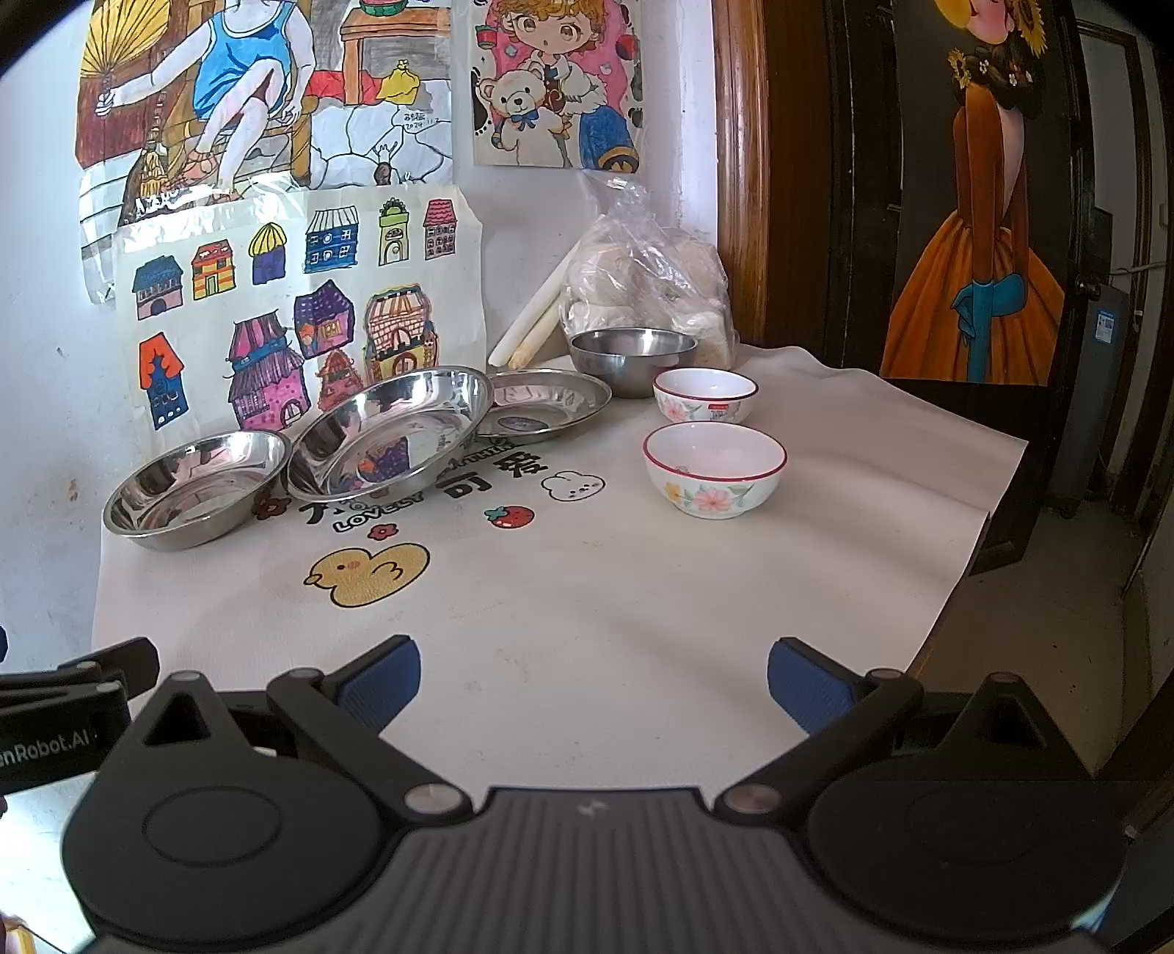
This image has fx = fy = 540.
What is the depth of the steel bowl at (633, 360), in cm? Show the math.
Physical size ~ 11.3 cm
Edge pixels: (573, 363), (693, 363)
Size in pixels = 693 - 573 = 120 px
Distance from the camera = focal length * physical size / size in pixels = 540 * 11.3 / 120 = 50.9 cm
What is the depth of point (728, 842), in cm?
4.8
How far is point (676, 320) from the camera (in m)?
0.560
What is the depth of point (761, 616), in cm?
24.7
